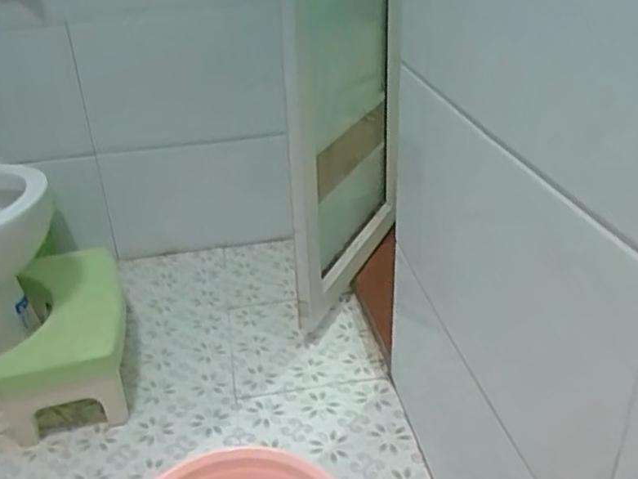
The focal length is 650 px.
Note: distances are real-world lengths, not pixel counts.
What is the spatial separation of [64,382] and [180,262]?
1.920 ft

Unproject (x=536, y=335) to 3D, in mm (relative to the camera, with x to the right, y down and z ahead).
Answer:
(343, 152, 1048)

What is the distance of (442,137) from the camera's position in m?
1.030

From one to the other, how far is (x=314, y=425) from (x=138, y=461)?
31.3cm

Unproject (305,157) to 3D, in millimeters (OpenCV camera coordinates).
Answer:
(-25, -154, 1214)

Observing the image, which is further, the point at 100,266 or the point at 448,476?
the point at 100,266

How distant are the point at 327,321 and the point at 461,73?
59.2 centimetres

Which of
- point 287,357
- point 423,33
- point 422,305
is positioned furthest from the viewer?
point 287,357

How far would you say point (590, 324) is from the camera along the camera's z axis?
99.2 cm

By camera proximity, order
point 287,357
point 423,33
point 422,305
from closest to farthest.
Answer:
point 423,33
point 422,305
point 287,357

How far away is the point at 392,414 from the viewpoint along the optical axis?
1.157 meters

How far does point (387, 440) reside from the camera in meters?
1.112

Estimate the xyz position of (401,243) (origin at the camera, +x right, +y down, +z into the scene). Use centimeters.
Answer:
(14.4, 0.6, 114.8)

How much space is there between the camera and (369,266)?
5.111 feet

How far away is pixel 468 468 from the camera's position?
101.9 cm

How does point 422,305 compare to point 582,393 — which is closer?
point 582,393

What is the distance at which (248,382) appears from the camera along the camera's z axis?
1.254 meters

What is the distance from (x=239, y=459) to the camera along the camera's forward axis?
0.972 m

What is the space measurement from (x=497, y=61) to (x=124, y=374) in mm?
966

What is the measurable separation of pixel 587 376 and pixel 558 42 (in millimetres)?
518

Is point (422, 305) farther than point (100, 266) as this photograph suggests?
No

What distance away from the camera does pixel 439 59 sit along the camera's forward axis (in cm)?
100.9

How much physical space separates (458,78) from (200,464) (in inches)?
28.65
